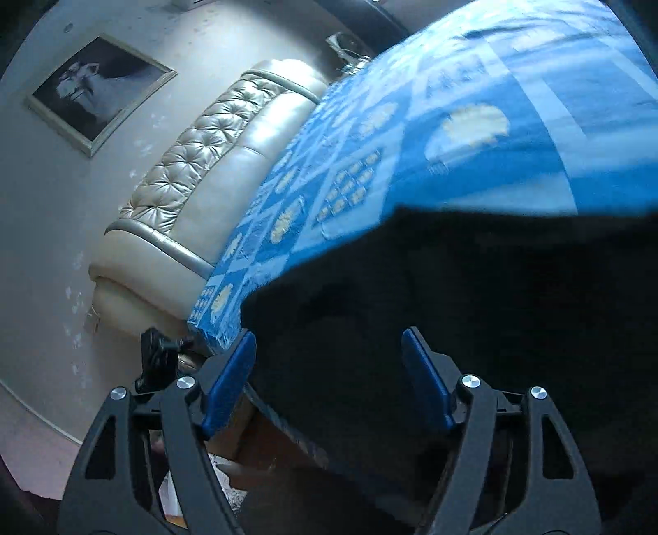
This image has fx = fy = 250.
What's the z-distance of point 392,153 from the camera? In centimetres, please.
39.9 cm
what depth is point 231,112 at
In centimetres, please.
126.8 cm
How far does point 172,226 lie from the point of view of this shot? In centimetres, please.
101.2 cm
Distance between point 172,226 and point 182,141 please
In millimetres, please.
548 mm
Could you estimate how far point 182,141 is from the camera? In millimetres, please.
1139 mm
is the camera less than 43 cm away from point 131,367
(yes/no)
no
